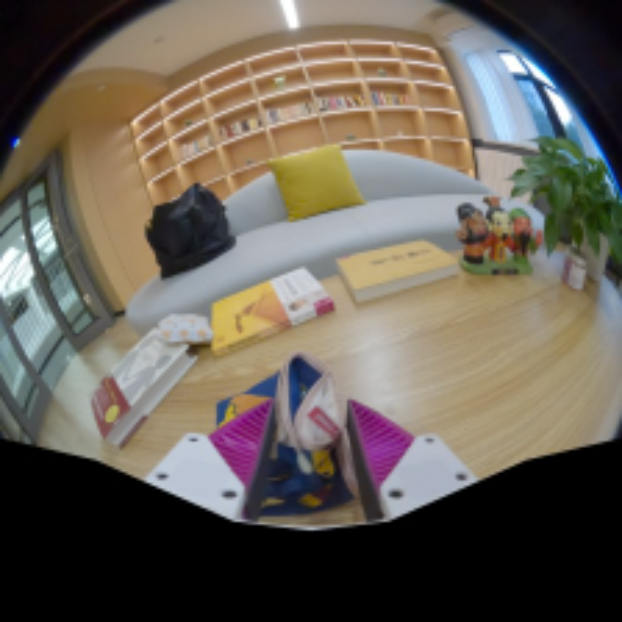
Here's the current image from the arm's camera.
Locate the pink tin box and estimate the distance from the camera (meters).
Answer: not in frame
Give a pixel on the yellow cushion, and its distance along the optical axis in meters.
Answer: (317,181), 1.094 m
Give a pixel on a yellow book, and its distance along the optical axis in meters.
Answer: (251,315), 0.393 m
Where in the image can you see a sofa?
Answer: (417,190)
